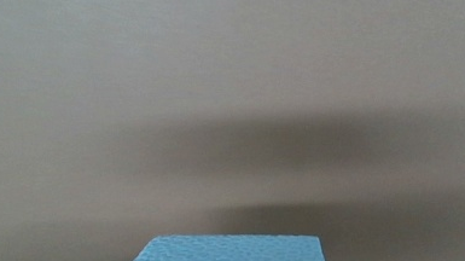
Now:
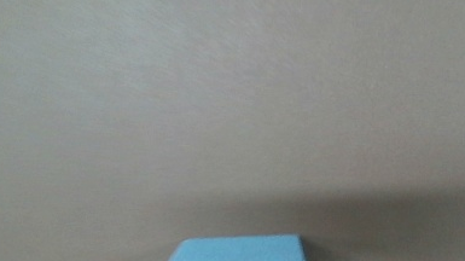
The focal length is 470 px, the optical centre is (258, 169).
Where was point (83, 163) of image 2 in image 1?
[157, 122]
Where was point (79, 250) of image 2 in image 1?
[154, 204]
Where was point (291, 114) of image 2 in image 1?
[354, 69]
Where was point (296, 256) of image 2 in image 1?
moved
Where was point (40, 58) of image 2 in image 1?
[109, 19]
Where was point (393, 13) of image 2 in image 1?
out of view
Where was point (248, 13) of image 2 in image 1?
out of view
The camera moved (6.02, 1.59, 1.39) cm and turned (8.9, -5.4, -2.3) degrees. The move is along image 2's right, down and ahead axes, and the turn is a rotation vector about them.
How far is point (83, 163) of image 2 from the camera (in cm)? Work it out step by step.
Same point in image 1: (157, 122)
Lens distortion: small
Corrected for the turn = (157, 122) rotated by (-8.9, 5.4, 2.3) degrees = (203, 192)
Parallax in x = 203 - 83 = 120 px
Pixels from centre = 203 - 258 = -55 px
Depth = (focal length × move right - pixels from centre × move ahead) / parallax = (470 × 6.02 - (-55) × 1.39) / 120 = (2829.4 - (-76.45)) / 120 = 2905.85 / 120 = 24.2 cm
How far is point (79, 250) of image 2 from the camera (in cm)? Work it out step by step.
Same point in image 1: (154, 204)
Lens distortion: small
Corrected for the turn = (154, 204) rotated by (-8.9, 5.4, 2.3) degrees = (195, 274)
Parallax in x = 195 - 79 = 116 px
Pixels from centre = 195 - 258 = -63 px
Depth = (focal length × move right - pixels from centre × move ahead) / parallax = (470 × 6.02 - (-63) × 1.39) / 116 = (2829.4 - (-87.57)) / 116 = 2916.97 / 116 = 25.1 cm
